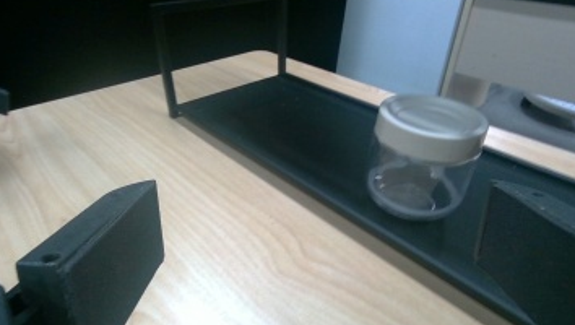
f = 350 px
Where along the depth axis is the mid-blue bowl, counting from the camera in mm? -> The camera can't see the mid-blue bowl from here.
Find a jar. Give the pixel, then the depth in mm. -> [428, 158], 243 mm
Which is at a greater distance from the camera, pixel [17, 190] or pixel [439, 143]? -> Pixel [17, 190] is more distant.
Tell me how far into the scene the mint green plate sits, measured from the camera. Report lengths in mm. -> There isn't a mint green plate in this view.
